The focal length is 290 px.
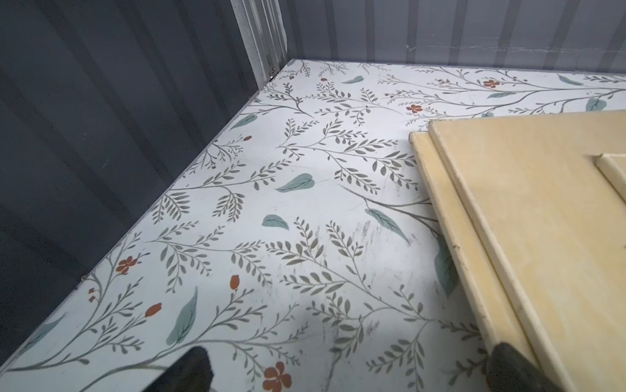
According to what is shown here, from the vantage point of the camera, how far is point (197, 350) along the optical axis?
0.314 ft

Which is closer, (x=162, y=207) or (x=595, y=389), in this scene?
(x=595, y=389)

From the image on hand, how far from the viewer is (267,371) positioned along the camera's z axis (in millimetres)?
155

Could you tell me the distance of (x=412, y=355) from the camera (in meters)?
0.143

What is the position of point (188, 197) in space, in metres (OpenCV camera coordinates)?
(-0.102, 0.001, 0.257)

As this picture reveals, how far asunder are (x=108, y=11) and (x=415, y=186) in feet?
0.967

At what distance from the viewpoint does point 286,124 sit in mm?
306

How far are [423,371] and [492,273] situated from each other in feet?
0.190

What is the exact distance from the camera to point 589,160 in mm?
161

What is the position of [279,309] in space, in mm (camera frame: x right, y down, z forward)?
(-19, 63, 175)

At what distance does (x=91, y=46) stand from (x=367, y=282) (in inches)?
11.29

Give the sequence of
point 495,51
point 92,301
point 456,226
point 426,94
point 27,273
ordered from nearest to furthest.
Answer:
point 456,226 → point 92,301 → point 27,273 → point 426,94 → point 495,51

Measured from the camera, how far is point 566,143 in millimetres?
175

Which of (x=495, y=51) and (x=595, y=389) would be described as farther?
(x=495, y=51)

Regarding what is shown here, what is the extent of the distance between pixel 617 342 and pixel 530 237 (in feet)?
0.157

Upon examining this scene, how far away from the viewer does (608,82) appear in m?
0.253

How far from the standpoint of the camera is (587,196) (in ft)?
0.460

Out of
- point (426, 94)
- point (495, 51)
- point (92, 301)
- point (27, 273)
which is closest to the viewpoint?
point (92, 301)

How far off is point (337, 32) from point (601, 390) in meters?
0.422

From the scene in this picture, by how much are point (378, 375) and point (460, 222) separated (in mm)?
84

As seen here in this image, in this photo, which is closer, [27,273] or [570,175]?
[570,175]

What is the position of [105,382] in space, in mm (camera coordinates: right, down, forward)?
(-111, 94, 170)

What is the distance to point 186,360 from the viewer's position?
0.090 metres
